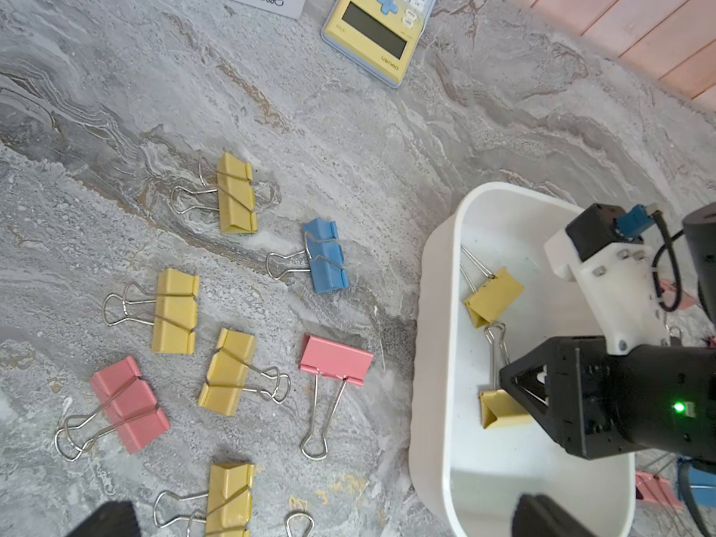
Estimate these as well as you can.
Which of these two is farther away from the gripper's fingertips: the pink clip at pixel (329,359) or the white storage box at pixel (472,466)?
white storage box
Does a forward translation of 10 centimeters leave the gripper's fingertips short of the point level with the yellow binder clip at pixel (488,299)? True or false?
true
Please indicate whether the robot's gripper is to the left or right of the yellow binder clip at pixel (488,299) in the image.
left
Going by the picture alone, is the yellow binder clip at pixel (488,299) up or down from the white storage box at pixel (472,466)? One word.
up
